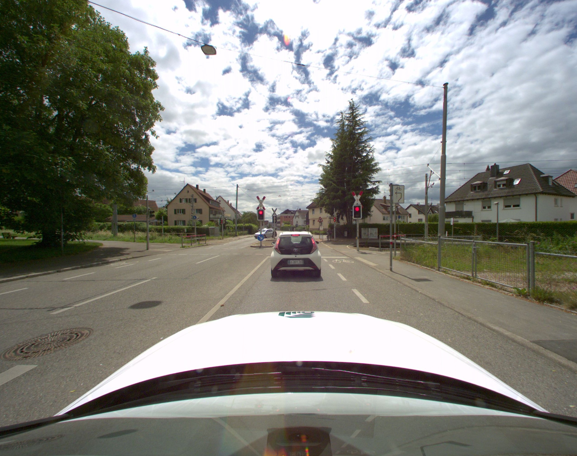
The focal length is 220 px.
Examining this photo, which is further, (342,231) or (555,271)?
(342,231)

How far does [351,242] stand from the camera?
25.0 meters

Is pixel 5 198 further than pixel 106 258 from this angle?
No

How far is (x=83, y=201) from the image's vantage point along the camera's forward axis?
17.8 meters

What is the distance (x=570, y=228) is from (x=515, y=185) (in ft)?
41.1

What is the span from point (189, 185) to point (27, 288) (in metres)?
55.3

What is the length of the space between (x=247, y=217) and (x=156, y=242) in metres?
54.1

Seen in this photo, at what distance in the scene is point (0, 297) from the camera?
5.59 meters

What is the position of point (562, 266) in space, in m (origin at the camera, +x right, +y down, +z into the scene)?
(9.46, 1.31, 7.33)

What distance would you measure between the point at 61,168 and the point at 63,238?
5074mm

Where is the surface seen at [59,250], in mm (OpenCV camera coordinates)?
(-13860, 1327, 13640)

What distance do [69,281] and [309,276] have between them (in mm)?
7558

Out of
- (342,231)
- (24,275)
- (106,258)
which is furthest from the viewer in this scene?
(342,231)

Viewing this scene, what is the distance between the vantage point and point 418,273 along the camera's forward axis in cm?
707

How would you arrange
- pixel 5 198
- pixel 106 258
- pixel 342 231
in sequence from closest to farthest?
pixel 5 198 < pixel 106 258 < pixel 342 231

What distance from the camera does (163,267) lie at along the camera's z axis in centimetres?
932

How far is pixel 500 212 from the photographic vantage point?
30736 mm

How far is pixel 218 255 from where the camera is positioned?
13.3 metres

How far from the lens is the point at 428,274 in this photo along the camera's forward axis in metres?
6.93

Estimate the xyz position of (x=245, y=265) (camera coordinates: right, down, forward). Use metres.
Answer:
(-1.79, 1.56, 9.25)

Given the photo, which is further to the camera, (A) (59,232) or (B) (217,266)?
(A) (59,232)

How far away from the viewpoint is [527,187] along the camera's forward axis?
93.3 ft

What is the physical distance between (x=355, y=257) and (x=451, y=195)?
36.3 meters
